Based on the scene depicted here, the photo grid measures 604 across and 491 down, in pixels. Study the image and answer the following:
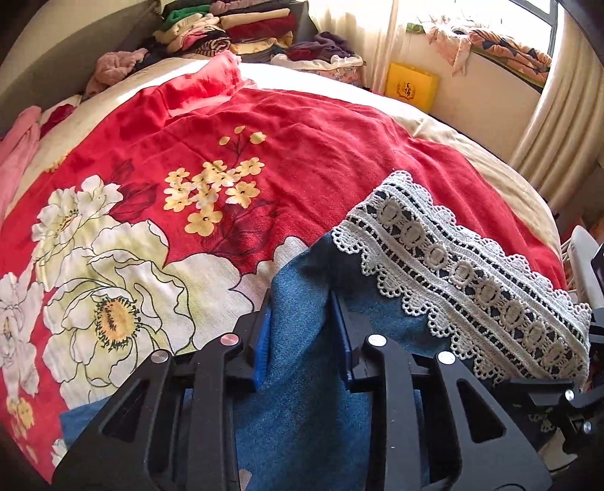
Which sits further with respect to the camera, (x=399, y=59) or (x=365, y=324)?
(x=399, y=59)

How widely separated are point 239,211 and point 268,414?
131mm

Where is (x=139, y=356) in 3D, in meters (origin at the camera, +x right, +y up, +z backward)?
(-0.093, -0.066, -0.097)

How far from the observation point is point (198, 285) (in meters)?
0.129

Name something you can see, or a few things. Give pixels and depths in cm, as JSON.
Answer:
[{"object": "red floral bedspread", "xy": [321, 159], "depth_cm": 17.8}, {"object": "blue pants", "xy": [302, 415], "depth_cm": 8.1}]

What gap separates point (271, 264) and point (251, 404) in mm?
76

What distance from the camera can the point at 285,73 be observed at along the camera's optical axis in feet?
1.351

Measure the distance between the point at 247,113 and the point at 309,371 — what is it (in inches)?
9.84

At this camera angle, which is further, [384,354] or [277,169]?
[277,169]

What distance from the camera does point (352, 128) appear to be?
20.3 centimetres

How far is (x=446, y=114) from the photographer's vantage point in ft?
3.473

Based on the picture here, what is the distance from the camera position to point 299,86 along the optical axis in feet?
1.063

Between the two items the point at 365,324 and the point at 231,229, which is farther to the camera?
the point at 231,229

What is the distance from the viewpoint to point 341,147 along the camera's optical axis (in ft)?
0.593

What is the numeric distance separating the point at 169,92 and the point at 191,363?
1.151ft

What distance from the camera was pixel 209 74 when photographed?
0.270 metres

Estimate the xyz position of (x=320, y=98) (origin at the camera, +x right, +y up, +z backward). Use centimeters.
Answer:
(2.6, 20.0, -28.1)

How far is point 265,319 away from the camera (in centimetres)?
9.4
